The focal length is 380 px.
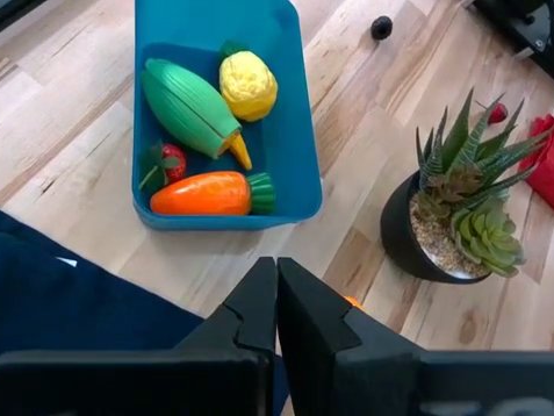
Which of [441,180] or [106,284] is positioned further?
[441,180]

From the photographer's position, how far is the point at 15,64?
26.6 centimetres

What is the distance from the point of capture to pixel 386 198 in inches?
14.74

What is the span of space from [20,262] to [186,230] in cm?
11.2

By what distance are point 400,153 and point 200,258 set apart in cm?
23.7

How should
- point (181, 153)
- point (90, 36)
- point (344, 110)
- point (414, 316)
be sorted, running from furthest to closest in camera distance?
point (344, 110)
point (414, 316)
point (90, 36)
point (181, 153)

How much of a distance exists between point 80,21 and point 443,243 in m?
0.344

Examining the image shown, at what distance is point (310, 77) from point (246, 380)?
1.233 feet

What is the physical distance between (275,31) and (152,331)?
10.04 inches

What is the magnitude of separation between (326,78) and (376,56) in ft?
0.265

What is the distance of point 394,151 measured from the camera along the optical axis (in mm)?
396

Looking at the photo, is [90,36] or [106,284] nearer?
[106,284]

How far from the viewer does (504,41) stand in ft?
1.755

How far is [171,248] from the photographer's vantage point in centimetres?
27.7

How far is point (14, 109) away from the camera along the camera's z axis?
257mm

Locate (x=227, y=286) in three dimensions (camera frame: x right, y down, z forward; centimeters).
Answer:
(-3.9, 6.0, 28.7)

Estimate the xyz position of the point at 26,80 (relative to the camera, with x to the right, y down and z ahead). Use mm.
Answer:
(-188, -95, 266)

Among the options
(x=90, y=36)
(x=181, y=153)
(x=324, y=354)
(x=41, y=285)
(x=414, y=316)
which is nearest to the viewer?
(x=324, y=354)

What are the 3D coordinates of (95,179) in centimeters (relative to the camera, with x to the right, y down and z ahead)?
(-13.4, -2.1, 26.8)

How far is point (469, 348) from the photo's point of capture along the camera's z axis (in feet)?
1.198

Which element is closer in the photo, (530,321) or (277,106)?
(277,106)

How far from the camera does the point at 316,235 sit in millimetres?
332

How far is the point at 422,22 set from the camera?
47.6cm
